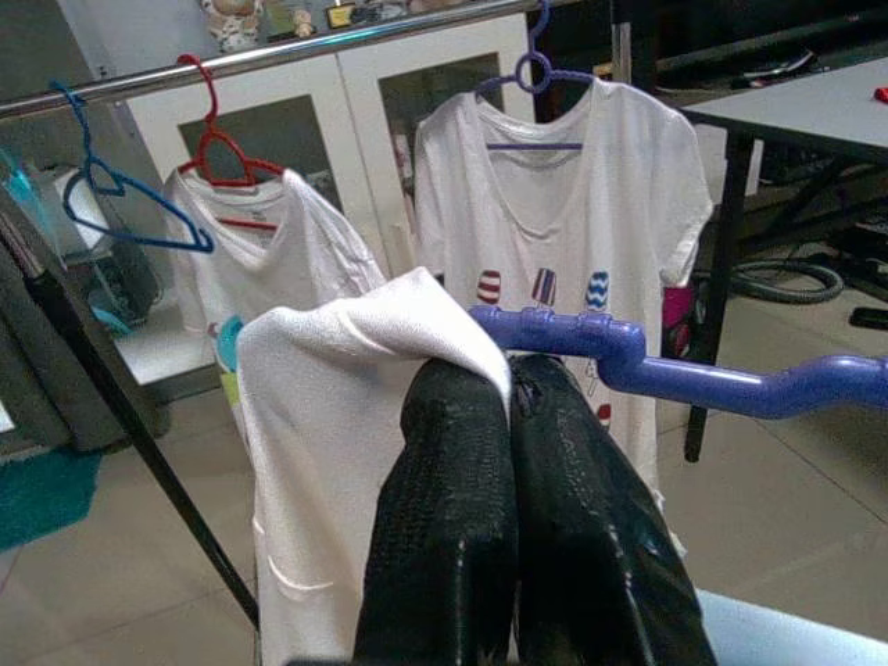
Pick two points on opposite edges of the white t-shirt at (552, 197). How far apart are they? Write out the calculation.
Actual size ≈ 34.2 cm
Edges: (417, 163), (698, 234)
Size in the image = sqrt((698 - 417)^2 + (234 - 163)^2) = 290 px
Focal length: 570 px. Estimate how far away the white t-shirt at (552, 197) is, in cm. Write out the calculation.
Depth = focal length * actual size / size in the image = 570 * 34.2 / 290 = 67.2 cm
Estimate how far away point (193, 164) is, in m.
0.610
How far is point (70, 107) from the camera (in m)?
0.534
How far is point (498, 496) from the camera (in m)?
0.061
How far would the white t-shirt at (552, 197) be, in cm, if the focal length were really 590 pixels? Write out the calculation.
Depth = focal length * actual size / size in the image = 590 * 34.2 / 290 = 69.6 cm
